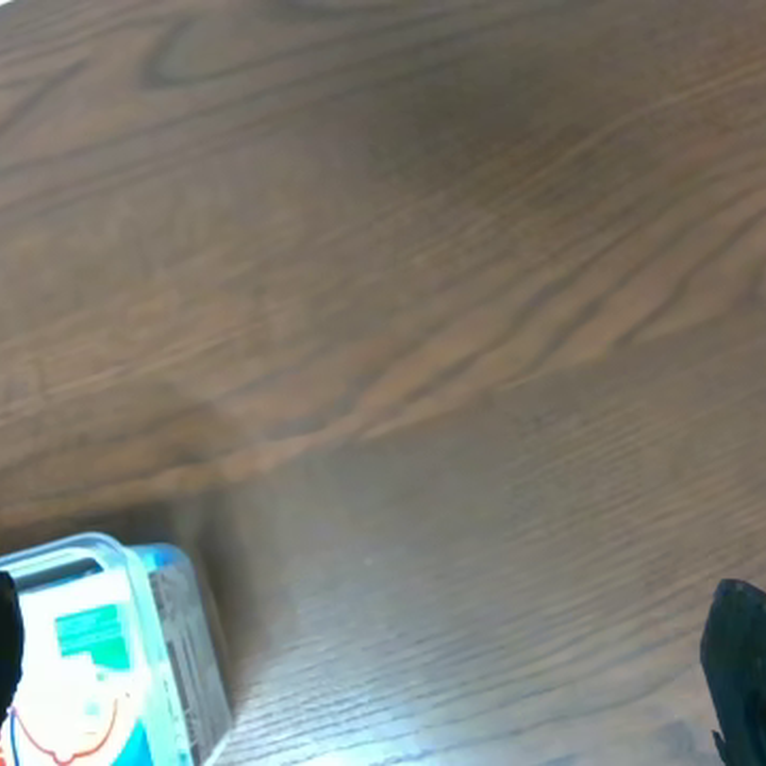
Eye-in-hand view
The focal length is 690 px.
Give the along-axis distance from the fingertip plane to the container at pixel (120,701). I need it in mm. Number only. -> 162
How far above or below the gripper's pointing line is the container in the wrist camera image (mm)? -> 205 down
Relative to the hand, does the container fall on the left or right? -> left
